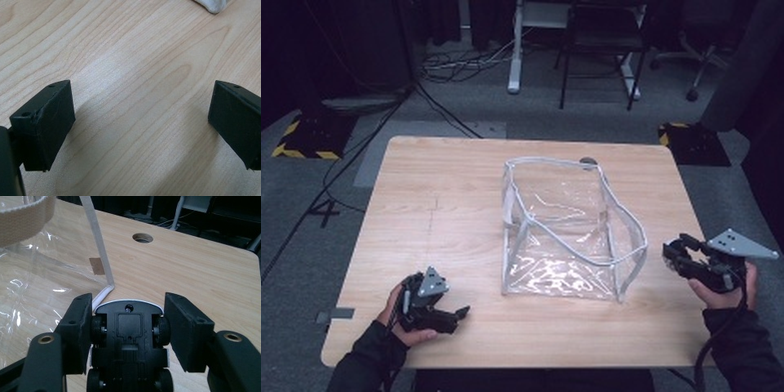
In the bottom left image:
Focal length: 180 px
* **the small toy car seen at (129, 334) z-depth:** 0.089 meters.
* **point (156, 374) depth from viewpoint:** 0.085 meters.
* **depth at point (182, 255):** 0.388 meters.
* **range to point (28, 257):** 0.323 meters.
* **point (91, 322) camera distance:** 0.090 meters.
